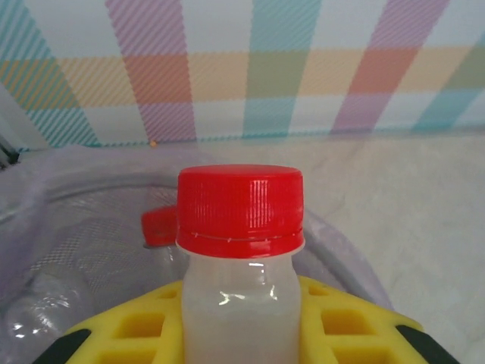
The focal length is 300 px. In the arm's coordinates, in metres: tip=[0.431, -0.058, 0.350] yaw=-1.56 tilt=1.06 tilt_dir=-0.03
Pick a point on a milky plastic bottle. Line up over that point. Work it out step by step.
Milky plastic bottle: pixel (238, 303)
Where the gripper would land: (240, 295)
Offset right in the picture ≈ -0.003 m
Offset up in the picture ≈ -0.009 m
Picture right, in the arm's axes = (cos(yaw), sin(yaw)) = (cos(-1.56), sin(-1.56)) = (0.011, -1.000)
Picture up, in the arm's axes = (-sin(yaw), cos(yaw)) = (1.000, 0.011)
Move = offset right × picture right + offset up × picture up = -0.003 × (0.011, -1.000) + (-0.009) × (1.000, 0.011) = (-0.009, 0.003) m
Goal = tip + move = (0.431, -0.058) + (-0.009, 0.003) = (0.422, -0.055) m
Length of the move = √((-0.009)² + 0.003²) = 0.009 m
Lined up before the move (within 0.02 m)? 0.009 < 0.02, so yes
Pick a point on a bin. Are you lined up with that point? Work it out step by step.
Bin: pixel (68, 228)
Where the gripper would land: (240, 295)
Offset right in the picture ≈ -0.103 m
Offset up in the picture ≈ 0.060 m
Picture right, in the arm's axes = (cos(yaw), sin(yaw)) = (cos(-1.56), sin(-1.56)) = (0.011, -1.000)
Picture up, in the arm's axes = (-sin(yaw), cos(yaw)) = (1.000, 0.011)
Move = offset right × picture right + offset up × picture up = -0.103 × (0.011, -1.000) + 0.060 × (1.000, 0.011) = (0.059, 0.104) m
Goal = tip + move = (0.431, -0.058) + (0.059, 0.104) = (0.490, 0.046) m
Length of the move = √(0.059² + 0.104²) = 0.120 m
Lined up (within 0.02 m)? 0.120 ≥ 0.02, so no
